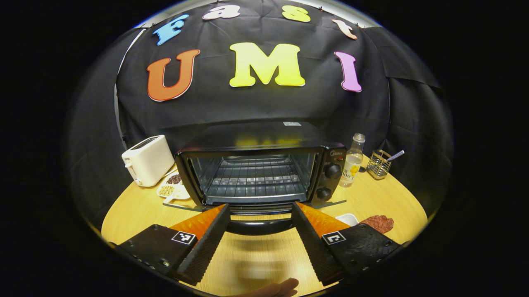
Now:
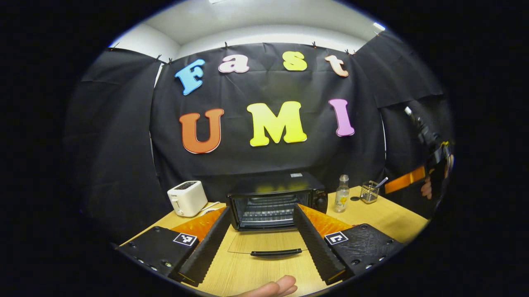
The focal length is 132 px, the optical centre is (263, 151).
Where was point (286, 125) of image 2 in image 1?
[279, 66]
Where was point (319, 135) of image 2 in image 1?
[321, 83]
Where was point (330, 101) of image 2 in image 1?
[335, 52]
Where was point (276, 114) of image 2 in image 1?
[267, 54]
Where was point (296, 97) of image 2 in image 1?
[294, 41]
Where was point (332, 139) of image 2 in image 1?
[336, 90]
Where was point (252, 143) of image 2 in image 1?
[232, 83]
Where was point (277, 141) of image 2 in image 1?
[266, 82]
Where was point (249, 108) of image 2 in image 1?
[232, 46]
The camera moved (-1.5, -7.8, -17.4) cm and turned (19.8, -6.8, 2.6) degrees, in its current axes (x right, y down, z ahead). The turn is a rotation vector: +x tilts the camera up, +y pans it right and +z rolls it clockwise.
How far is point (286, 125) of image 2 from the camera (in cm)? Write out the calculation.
Match in image 1: (279, 66)
Lens distortion: too large to triangulate
Estimated depth ≈ 75.6 cm
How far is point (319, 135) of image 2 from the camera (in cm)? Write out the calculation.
Match in image 1: (321, 83)
Lens distortion: too large to triangulate
Estimated depth ≈ 73.7 cm
